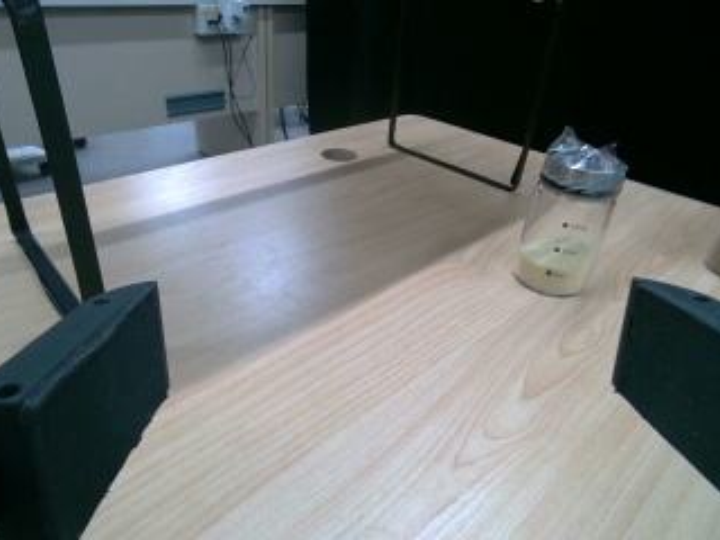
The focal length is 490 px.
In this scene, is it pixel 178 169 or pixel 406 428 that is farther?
pixel 178 169

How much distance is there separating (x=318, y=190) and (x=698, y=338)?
59.4cm

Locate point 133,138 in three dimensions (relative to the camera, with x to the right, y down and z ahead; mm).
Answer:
(-1157, -673, 2445)

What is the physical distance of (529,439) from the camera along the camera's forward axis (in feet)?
1.060

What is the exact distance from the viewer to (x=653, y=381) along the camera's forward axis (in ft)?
0.298

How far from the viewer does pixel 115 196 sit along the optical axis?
586 mm

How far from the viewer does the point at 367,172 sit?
0.723m

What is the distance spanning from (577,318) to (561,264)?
5.2cm

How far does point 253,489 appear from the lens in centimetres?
27.3

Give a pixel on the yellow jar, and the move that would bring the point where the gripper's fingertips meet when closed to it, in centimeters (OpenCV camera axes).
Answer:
[570, 212], offset (18.1, -5.9, 32.7)

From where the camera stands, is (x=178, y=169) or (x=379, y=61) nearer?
(x=178, y=169)

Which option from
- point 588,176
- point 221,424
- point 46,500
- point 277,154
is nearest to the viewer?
point 46,500

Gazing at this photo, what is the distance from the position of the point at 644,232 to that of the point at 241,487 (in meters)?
0.562

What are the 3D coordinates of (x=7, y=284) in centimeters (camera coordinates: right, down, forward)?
(-31.0, 1.3, 41.4)

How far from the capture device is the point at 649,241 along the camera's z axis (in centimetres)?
59.4

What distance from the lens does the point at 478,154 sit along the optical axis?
2.750 feet

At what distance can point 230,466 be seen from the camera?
0.934 ft

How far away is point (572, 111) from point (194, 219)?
3.373ft
